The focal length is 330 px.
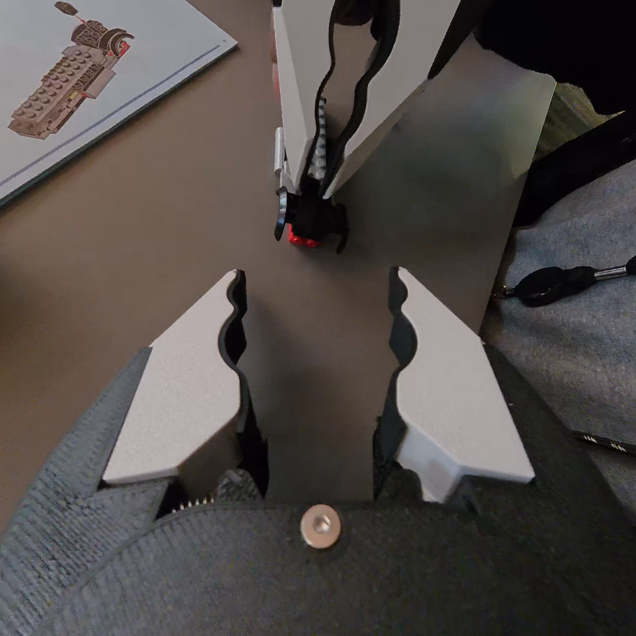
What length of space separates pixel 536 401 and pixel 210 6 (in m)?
0.292

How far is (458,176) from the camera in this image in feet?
0.890

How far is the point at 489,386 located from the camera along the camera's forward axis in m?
0.079

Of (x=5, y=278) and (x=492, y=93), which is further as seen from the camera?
(x=492, y=93)

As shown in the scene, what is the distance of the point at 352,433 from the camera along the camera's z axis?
15.8 cm

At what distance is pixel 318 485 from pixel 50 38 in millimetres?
246

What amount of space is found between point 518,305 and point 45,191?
0.925 feet

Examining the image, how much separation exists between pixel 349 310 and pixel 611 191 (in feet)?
0.710

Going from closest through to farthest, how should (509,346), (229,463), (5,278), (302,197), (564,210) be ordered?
1. (229,463)
2. (5,278)
3. (302,197)
4. (509,346)
5. (564,210)

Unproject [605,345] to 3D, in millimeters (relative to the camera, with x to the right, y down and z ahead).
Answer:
(158, 15, 178)

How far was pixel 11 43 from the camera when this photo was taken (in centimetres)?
14.6

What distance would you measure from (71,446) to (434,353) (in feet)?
0.282

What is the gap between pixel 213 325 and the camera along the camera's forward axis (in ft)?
0.327

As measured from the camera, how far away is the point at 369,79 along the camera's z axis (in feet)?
0.420

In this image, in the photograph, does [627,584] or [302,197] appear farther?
[302,197]

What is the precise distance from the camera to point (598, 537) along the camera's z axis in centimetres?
5.3

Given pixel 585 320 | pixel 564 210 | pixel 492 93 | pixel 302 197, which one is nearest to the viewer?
pixel 302 197

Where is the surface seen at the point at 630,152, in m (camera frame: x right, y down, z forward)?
(0.241, -0.128, 0.245)

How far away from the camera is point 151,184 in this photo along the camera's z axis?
0.509ft

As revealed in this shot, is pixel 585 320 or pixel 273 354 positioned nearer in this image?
pixel 273 354

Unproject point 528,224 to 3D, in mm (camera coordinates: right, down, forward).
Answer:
(196, -87, 297)

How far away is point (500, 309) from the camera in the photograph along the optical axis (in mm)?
248

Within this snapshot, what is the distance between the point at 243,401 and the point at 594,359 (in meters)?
0.202
